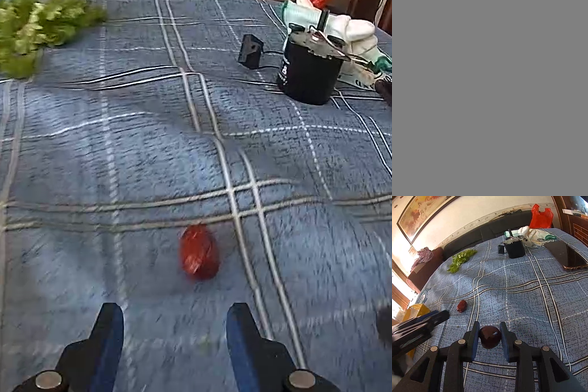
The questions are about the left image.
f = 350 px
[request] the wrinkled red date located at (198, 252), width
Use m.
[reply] It's about 0.022 m across.
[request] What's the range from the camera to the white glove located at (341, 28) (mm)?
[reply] That's 280 mm.
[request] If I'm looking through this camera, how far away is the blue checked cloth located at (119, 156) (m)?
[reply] The blue checked cloth located at (119, 156) sits about 0.229 m away.
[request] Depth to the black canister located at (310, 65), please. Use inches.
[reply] About 10.7 in from the camera.
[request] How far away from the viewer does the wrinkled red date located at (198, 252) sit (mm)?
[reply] Looks like 183 mm.
